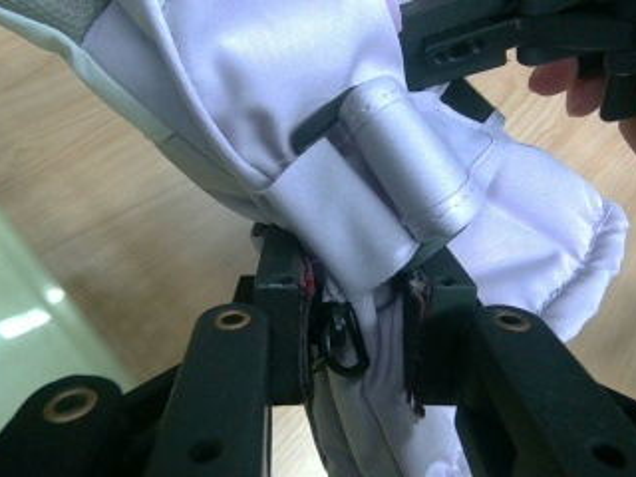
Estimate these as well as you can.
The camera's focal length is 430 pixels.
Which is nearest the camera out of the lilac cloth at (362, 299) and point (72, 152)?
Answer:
The lilac cloth at (362, 299)
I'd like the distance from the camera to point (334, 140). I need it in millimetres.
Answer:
About 87mm
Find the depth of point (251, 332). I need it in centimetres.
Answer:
About 6.8cm
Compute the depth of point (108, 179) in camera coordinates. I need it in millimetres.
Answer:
About 268mm
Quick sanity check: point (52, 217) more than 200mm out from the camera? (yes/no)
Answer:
Yes
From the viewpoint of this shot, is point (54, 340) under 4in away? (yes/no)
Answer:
No
